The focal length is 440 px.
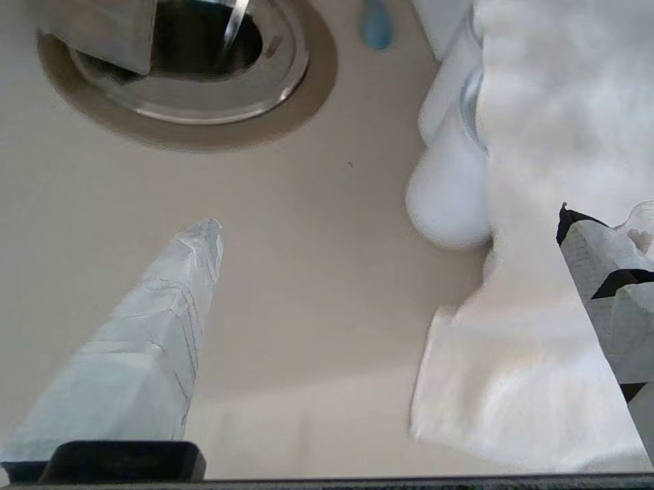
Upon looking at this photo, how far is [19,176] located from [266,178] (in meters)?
0.20

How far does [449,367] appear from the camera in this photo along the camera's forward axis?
0.37m

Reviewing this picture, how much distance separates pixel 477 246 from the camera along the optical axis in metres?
0.43

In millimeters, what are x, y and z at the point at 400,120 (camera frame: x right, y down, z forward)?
(84, -141, 489)

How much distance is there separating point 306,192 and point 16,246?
23.9 cm

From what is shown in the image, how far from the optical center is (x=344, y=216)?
0.42m

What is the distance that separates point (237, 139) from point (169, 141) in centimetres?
6.2

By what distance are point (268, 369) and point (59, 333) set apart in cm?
15.6

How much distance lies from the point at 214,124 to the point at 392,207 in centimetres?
19.3

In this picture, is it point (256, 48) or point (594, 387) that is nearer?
point (594, 387)

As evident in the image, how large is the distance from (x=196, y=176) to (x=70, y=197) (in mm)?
103

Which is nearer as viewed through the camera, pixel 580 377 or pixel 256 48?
pixel 580 377

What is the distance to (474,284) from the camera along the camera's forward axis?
0.41 m

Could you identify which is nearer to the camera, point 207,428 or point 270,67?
point 207,428

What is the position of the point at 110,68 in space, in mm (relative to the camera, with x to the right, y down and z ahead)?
(-211, -174, 445)

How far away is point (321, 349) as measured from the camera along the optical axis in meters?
0.36

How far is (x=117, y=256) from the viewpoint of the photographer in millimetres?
369

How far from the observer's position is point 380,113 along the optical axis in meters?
0.49

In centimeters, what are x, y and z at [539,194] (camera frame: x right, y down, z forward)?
(15.9, -3.8, 31.8)

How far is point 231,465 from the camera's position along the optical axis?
32.0cm

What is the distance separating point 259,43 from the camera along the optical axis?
0.49 meters
